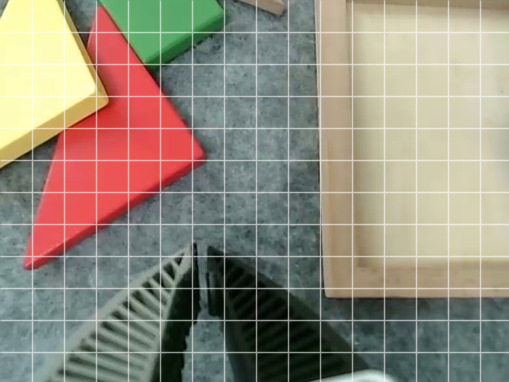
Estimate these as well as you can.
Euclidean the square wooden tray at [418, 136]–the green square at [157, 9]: 10 cm
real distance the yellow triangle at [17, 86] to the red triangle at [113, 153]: 4 cm
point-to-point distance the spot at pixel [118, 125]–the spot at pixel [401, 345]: 12 cm
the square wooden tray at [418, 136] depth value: 16 cm
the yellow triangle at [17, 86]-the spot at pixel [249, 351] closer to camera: The spot at pixel [249, 351]
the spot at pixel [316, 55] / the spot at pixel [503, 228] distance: 9 cm
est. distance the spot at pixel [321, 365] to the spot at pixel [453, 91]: 13 cm
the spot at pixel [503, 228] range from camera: 16 cm
